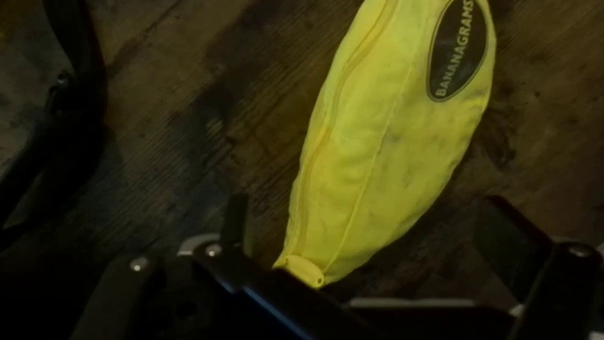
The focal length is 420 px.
From the lens, the strap @ [70, 33] is about 23.0 centimeters away.
Depth-wise, of the dark wooden counter @ [177, 102] and the yellow banana toy @ [393, 141], the nearer is the yellow banana toy.
The distance from the camera to the spot at [103, 293] is 9.3 centimeters.
Taking the spot at [453, 16] as the reference, the spot at [311, 111] is farther away by 5.6 centimeters.
